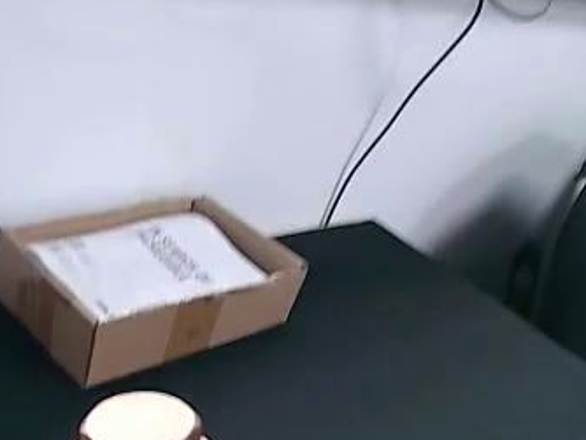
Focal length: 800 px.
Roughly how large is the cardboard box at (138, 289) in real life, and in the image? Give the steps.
Physical size ~ 20.0 cm
Edge pixels: (12, 313), (302, 259)
Size in pixels = sqrt((302 - 12)**2 + (313 - 259)**2) = 295 px
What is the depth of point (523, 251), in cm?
99.8
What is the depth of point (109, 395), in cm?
47.5
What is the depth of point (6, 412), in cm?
44.7
